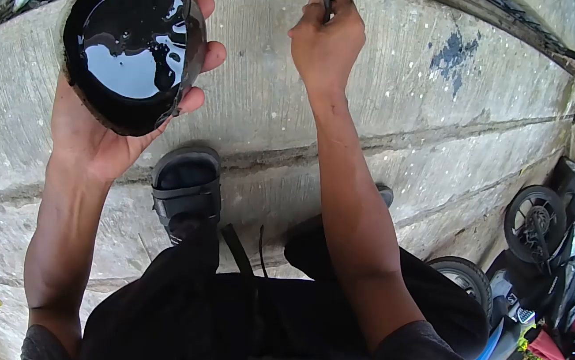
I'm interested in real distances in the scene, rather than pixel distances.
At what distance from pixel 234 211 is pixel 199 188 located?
0.135 metres

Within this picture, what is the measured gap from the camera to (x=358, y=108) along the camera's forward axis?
465 millimetres

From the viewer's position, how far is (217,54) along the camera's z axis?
132mm

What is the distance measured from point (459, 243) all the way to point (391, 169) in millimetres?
913

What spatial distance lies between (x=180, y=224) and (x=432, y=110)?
0.560 m

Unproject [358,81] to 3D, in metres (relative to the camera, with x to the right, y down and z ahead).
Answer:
(0.123, -0.165, 0.429)

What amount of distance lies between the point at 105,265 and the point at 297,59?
0.601m

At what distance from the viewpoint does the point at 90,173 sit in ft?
0.500

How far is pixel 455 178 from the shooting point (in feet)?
2.520

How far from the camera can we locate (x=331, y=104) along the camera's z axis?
0.253 meters

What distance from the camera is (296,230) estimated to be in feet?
1.989

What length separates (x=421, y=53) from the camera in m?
0.430

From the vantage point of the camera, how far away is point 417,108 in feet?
1.698

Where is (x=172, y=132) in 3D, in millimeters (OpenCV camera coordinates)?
(-173, -70, 378)

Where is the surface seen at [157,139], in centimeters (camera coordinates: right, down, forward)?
(-19.8, -6.1, 38.0)

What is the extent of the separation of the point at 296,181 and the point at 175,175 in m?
0.234

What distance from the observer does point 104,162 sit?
154 mm

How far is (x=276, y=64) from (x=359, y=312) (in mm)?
345
